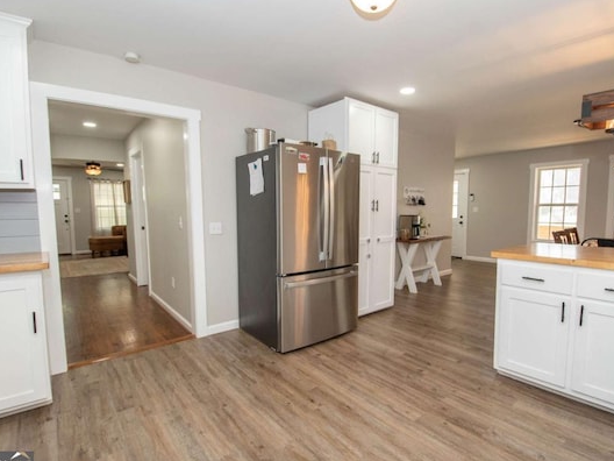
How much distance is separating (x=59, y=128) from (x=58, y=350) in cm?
411

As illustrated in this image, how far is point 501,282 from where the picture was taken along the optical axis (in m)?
2.27

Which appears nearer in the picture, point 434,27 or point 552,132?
point 434,27

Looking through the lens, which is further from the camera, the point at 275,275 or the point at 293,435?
the point at 275,275

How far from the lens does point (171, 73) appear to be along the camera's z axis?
2.92 metres

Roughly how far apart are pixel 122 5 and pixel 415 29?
183 cm

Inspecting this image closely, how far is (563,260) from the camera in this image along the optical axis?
1.95 m

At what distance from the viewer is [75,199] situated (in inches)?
360

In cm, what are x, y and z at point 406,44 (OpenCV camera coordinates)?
(74, -137, 230)

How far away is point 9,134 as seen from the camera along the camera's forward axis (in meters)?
2.12

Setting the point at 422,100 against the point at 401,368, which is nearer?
the point at 401,368

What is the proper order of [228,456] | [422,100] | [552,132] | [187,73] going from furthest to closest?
1. [552,132]
2. [422,100]
3. [187,73]
4. [228,456]

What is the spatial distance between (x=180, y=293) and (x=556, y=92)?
4.59m

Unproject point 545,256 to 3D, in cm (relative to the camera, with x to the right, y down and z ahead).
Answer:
(162, 18, 203)

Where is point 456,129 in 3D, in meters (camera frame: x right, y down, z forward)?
(2.40, -1.61, 4.91)

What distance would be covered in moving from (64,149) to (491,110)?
22.0 feet

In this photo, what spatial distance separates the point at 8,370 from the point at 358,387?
2.16 metres

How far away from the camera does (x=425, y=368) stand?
2483mm

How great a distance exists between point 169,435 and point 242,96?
291 cm

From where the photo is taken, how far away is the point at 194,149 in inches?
120

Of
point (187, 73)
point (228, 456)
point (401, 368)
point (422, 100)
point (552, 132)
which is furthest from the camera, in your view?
point (552, 132)

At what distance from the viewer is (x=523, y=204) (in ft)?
21.4

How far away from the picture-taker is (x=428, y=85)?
121 inches
